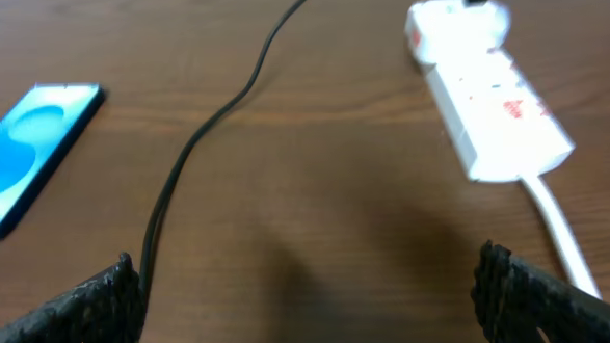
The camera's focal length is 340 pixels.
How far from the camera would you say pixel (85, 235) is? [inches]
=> 8.5 inches.
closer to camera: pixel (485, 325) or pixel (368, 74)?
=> Pixel (485, 325).
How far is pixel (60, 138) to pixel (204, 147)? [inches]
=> 4.5 inches.
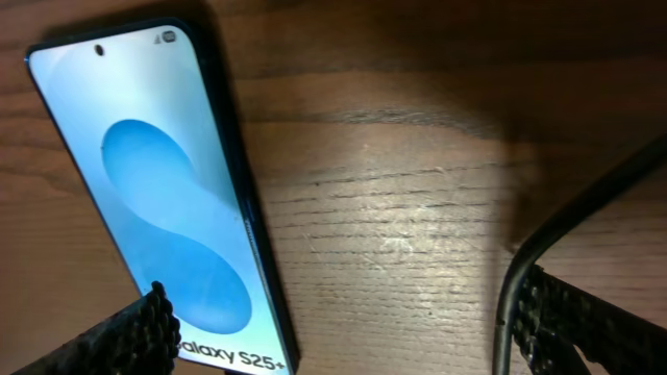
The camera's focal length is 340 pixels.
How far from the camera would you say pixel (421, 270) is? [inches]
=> 4.6 inches.
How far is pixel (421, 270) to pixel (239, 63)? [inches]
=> 3.6 inches.
